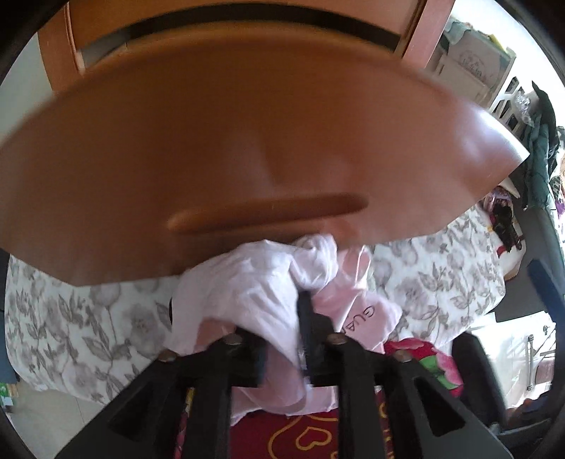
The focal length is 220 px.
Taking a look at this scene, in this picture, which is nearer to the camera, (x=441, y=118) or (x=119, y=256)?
(x=441, y=118)

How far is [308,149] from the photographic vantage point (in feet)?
0.217

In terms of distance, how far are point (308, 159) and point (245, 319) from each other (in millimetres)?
64

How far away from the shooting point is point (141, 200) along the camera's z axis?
6.7cm

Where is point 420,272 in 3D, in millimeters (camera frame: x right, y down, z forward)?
(237, 50, 312)

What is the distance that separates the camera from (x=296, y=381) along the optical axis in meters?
0.083

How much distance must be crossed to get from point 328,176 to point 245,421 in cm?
14.1

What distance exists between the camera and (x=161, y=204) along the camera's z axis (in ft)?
0.241

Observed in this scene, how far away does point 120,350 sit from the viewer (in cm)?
20.8

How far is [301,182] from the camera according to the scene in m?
0.082

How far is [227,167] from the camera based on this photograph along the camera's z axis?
0.216ft

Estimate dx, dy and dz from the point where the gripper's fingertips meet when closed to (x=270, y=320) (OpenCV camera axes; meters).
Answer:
(-0.004, -0.003, -0.047)

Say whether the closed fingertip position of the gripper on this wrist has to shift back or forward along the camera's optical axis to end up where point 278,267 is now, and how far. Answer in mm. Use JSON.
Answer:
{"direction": "back", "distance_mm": 34}

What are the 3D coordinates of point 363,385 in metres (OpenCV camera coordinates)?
(0.024, 0.042, 0.051)

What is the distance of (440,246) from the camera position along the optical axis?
340 mm

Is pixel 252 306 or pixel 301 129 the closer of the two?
pixel 301 129

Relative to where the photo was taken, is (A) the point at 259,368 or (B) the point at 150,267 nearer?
(A) the point at 259,368

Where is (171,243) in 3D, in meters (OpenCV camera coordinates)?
(-0.057, 0.000, 0.102)

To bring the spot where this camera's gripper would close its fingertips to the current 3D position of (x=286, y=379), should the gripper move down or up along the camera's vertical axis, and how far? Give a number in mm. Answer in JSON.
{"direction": "down", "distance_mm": 27}

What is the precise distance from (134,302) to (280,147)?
0.954 feet

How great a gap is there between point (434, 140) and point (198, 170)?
0.093m

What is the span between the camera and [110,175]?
0.051m

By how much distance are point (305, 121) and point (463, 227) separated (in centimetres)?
52.7

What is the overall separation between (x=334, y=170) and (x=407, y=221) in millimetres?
103

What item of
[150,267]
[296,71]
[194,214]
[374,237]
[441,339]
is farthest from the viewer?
[441,339]

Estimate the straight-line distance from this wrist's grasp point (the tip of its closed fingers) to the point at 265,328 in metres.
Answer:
0.050

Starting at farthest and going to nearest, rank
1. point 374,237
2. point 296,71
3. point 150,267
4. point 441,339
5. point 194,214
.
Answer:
1. point 441,339
2. point 374,237
3. point 150,267
4. point 194,214
5. point 296,71
